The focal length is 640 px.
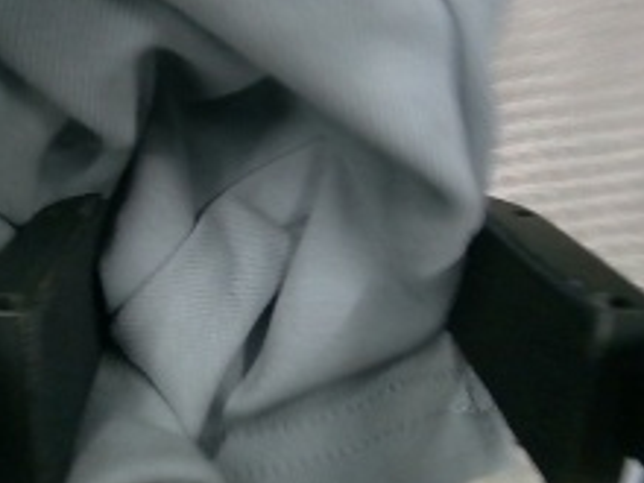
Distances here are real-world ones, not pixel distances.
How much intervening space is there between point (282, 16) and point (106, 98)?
26 mm

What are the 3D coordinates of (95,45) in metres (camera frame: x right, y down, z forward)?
(-0.029, -0.025, 0.076)

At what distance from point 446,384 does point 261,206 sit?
37 millimetres

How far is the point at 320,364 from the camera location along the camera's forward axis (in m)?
0.087

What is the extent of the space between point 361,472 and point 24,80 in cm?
7.2

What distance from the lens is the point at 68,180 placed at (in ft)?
0.295

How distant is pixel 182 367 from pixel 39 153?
0.121ft

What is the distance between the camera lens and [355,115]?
0.075 meters

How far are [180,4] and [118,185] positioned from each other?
1.27 inches

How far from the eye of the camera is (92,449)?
0.079m

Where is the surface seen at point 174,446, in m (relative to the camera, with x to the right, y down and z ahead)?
(-0.019, 0.026, 0.081)

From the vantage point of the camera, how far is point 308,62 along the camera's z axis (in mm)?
72

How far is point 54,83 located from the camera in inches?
3.04

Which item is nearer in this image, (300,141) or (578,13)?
(300,141)

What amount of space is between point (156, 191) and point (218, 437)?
0.036 m

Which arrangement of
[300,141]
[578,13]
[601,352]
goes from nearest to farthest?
[601,352] < [300,141] < [578,13]

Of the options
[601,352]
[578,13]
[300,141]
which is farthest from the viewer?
[578,13]

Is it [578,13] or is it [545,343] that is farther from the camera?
[578,13]

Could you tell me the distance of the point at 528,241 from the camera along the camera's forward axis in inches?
3.38

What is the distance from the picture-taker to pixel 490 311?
0.090 m

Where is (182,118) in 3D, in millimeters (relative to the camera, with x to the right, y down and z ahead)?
(-21, -19, 94)

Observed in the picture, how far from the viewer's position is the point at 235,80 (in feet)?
0.275
